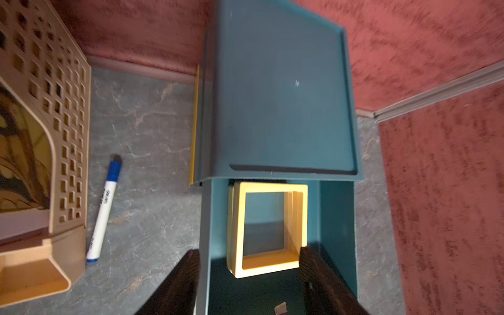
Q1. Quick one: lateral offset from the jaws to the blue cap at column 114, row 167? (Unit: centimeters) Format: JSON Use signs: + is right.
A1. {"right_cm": -22.3}

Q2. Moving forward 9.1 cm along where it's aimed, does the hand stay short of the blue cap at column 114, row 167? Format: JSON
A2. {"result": true}

